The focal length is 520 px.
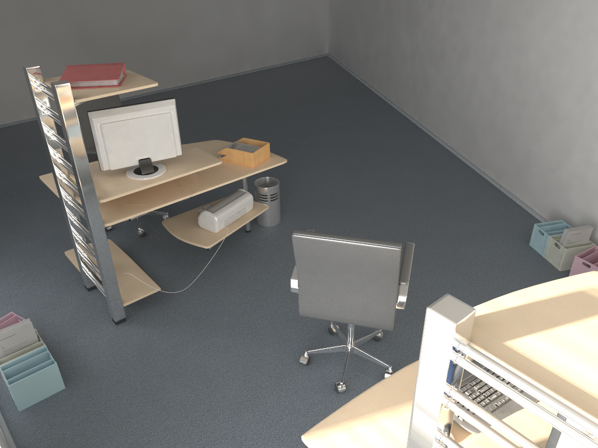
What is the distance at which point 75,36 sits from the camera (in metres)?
6.78

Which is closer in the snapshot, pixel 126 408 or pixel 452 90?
pixel 126 408

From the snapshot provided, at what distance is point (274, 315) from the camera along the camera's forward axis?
342 cm

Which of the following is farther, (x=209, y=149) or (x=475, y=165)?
(x=475, y=165)

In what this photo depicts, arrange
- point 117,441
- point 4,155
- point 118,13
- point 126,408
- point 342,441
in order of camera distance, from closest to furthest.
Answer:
point 342,441, point 117,441, point 126,408, point 4,155, point 118,13

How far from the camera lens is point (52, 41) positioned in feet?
21.7

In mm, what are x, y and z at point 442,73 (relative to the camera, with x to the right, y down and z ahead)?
(1595, -1666, 5738)

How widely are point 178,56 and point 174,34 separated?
32 cm

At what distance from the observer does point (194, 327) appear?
3.33m

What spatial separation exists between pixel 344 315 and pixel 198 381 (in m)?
0.98

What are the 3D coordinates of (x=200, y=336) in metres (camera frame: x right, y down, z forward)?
(-0.62, 0.71, 3.26)

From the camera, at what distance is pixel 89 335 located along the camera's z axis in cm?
328

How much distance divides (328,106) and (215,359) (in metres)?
4.82

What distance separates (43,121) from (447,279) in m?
2.84

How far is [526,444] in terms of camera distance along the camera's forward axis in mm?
1033

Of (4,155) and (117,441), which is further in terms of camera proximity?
(4,155)

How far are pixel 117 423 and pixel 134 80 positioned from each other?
188 centimetres

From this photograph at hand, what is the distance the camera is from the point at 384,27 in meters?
7.10

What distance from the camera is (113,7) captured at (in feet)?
22.8

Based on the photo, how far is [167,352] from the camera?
10.3ft

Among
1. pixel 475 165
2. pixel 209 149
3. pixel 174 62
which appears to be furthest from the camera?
pixel 174 62

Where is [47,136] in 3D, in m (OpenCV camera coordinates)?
(-1.49, -0.52, 3.08)

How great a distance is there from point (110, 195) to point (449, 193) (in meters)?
3.14
